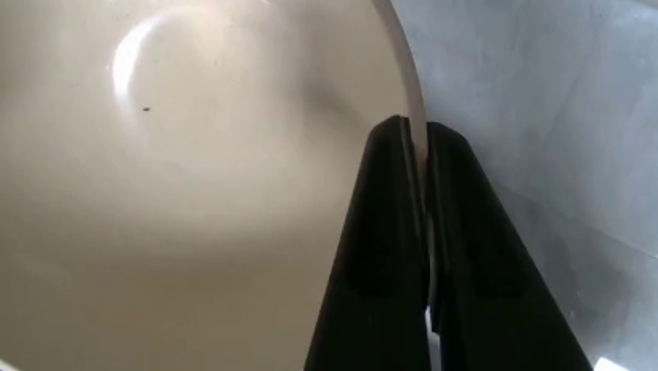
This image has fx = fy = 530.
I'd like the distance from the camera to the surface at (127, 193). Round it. 8 inches
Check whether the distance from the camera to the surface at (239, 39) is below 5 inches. no
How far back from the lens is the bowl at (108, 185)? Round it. 8 inches
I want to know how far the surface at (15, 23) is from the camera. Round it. 7 inches
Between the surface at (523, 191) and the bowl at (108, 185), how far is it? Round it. 22 inches
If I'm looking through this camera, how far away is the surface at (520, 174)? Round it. 26 inches
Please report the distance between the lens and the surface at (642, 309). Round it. 25 inches
